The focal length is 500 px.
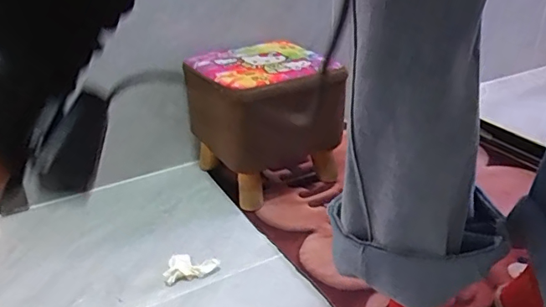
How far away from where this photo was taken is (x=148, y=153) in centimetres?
101.5

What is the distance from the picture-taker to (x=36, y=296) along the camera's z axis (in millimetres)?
787

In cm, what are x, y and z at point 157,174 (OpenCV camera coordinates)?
(-24.7, 4.5, 105.7)

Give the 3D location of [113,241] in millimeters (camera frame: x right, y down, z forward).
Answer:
(-280, 155, 872)

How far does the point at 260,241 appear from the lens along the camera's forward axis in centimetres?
86.3

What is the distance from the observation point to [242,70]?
2.975ft

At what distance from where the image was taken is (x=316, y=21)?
46.07 inches

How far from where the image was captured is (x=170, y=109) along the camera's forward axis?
1045mm

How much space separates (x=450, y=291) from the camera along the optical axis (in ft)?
1.606

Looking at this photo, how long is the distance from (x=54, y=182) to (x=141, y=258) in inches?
23.14

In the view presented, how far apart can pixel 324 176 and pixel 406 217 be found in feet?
1.859

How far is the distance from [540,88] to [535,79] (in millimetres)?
35

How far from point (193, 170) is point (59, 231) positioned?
0.339 meters

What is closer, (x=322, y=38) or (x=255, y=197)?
(x=255, y=197)

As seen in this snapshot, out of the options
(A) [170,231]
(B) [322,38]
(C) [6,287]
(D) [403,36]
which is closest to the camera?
(D) [403,36]

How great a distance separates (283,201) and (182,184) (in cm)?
23.2

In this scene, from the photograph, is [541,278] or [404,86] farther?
[541,278]

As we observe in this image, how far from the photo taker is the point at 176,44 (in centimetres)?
94.3

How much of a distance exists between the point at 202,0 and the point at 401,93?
65.6 cm

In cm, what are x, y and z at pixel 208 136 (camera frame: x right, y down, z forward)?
(-12.7, -3.4, 97.2)

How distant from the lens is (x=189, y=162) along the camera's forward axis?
1132mm

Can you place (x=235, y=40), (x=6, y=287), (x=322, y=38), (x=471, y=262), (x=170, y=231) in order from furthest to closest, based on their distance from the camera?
1. (x=322, y=38)
2. (x=235, y=40)
3. (x=170, y=231)
4. (x=6, y=287)
5. (x=471, y=262)
